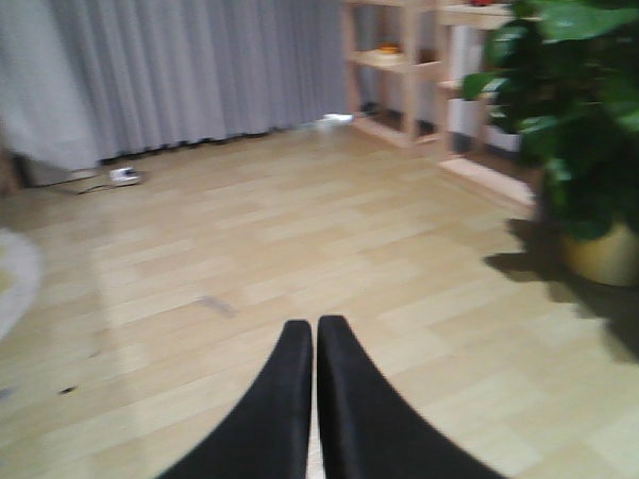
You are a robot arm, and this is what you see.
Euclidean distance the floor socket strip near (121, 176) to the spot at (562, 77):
2.25 m
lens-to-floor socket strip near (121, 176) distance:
2.85 m
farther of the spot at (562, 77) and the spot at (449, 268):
the spot at (449, 268)
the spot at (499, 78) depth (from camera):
1.56 m
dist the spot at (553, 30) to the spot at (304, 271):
1.01 m
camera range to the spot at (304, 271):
1.80 m
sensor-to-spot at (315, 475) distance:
1.19 m
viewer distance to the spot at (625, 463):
1.19 m
